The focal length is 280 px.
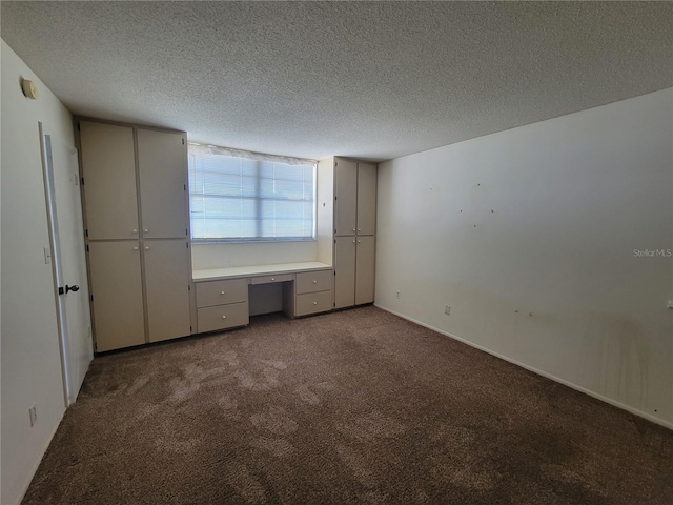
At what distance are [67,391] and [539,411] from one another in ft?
11.5

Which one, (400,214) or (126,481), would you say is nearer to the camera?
(126,481)

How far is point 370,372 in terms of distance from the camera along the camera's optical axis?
8.67ft

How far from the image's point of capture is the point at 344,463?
1643mm

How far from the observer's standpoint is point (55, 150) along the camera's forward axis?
6.73 ft

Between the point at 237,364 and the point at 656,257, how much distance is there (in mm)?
3523

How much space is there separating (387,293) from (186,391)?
3.03 meters

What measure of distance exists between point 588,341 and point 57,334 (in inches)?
160

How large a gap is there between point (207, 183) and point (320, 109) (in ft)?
6.71

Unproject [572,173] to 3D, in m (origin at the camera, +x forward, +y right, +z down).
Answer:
(2.40, 2.01, -0.68)

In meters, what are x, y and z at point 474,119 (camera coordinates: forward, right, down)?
(2.60, 1.28, -1.23)

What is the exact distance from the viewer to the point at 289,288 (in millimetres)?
4125

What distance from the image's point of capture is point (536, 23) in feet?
4.45

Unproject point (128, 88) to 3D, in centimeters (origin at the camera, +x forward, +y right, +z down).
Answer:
(207, -153, -120)

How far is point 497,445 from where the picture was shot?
1803mm

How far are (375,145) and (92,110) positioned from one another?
9.40 feet

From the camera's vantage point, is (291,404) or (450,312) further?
(450,312)

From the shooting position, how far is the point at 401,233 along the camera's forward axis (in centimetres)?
418

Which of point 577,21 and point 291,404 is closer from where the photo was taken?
point 577,21

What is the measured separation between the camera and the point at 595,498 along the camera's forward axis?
1464 millimetres

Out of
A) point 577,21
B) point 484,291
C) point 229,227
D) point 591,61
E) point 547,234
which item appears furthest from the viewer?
point 229,227

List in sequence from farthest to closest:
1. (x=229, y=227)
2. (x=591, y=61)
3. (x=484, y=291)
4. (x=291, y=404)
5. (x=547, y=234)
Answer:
(x=229, y=227)
(x=484, y=291)
(x=547, y=234)
(x=291, y=404)
(x=591, y=61)

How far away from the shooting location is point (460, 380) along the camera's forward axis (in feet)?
8.37
